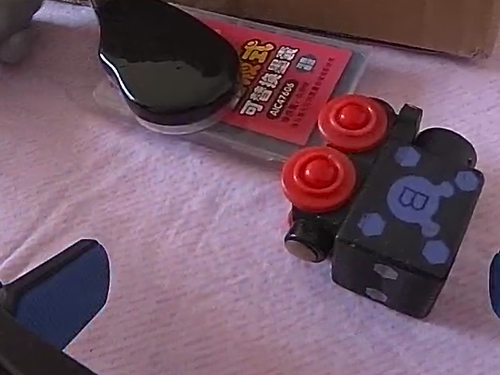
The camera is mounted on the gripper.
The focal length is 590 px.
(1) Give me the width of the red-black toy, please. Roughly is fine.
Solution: About 5 centimeters
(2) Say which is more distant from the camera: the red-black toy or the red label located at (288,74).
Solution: The red label
